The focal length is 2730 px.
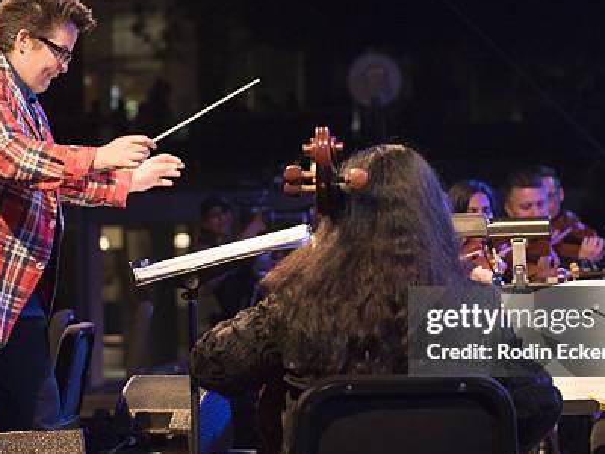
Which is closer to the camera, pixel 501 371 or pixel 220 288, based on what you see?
pixel 501 371

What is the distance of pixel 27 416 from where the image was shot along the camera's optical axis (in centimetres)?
649

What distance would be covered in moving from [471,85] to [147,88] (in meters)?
2.98

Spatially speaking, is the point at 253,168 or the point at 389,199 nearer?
the point at 389,199

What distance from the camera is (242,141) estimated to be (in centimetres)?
2136

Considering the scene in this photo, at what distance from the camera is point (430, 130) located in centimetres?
2123

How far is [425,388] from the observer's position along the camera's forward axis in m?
4.46

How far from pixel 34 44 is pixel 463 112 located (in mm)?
14758

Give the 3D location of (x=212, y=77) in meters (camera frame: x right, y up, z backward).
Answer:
(-0.72, 1.20, -21.99)

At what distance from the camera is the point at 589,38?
63.1 ft

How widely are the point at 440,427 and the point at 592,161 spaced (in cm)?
1502

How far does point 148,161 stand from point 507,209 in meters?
6.52

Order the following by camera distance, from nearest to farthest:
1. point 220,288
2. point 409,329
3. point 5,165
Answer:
point 409,329, point 5,165, point 220,288

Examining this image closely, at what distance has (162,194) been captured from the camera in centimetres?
2118

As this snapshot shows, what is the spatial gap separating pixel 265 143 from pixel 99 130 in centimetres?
130

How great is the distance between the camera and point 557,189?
12506 mm

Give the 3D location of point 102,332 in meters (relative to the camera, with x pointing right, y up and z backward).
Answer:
(-1.60, -0.84, -21.90)

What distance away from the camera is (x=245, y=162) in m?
21.2

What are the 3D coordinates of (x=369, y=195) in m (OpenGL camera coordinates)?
(0.13, 0.06, -5.12)

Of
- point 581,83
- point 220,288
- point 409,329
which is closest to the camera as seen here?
point 409,329

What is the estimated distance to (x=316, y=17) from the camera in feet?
69.0

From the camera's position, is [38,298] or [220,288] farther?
[220,288]

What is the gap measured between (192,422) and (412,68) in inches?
587
